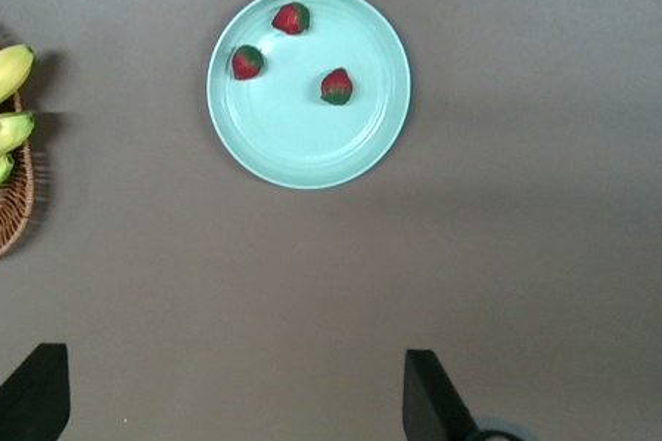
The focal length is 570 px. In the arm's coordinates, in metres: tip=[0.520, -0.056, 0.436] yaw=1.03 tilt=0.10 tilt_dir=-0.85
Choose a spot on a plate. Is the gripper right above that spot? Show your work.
Plate: pixel (295, 140)
Where the gripper would land: (275, 149)
Offset right in the picture ~ 0.020 m
Offset up in the picture ~ 0.008 m
Picture right, in the arm's axes = (cos(yaw), sin(yaw)) = (cos(1.03), sin(1.03)) = (0.515, 0.857)
Picture up, in the arm's axes = (-sin(yaw), cos(yaw)) = (-0.857, 0.515)
Move = offset right * picture right + offset up * picture up = 0.020 * (0.515, 0.857) + 0.008 * (-0.857, 0.515) = (0.003, 0.021) m
Goal = tip + move = (0.520, -0.056) + (0.003, 0.021) = (0.523, -0.035) m
Length of the move = sqrt(0.003**2 + 0.021**2) = 0.021 m
Lined up (within 0.02 m)? 0.021 >= 0.02, so no
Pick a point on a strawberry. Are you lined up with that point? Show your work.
Strawberry: pixel (292, 18)
Where the gripper would land: (275, 149)
Offset right in the picture ~ 0.018 m
Offset up in the picture ~ 0.129 m
Picture right, in the arm's axes = (cos(yaw), sin(yaw)) = (cos(1.03), sin(1.03)) = (0.515, 0.857)
Picture up, in the arm's axes = (-sin(yaw), cos(yaw)) = (-0.857, 0.515)
Move = offset right * picture right + offset up * picture up = 0.018 * (0.515, 0.857) + 0.129 * (-0.857, 0.515) = (-0.101, 0.082) m
Goal = tip + move = (0.520, -0.056) + (-0.101, 0.082) = (0.419, 0.026) m
Length of the move = sqrt((-0.101)**2 + 0.082**2) = 0.130 m
Lined up (within 0.02 m)? 0.130 >= 0.02, so no
